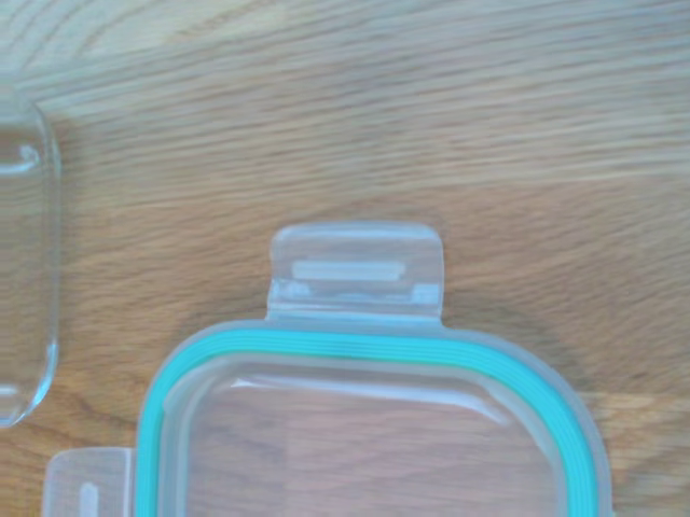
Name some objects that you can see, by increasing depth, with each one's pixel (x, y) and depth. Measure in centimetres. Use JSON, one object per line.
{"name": "clear plastic container lid", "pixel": [352, 395], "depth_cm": 17.6}
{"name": "clear plastic container lid", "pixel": [29, 159], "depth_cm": 22.0}

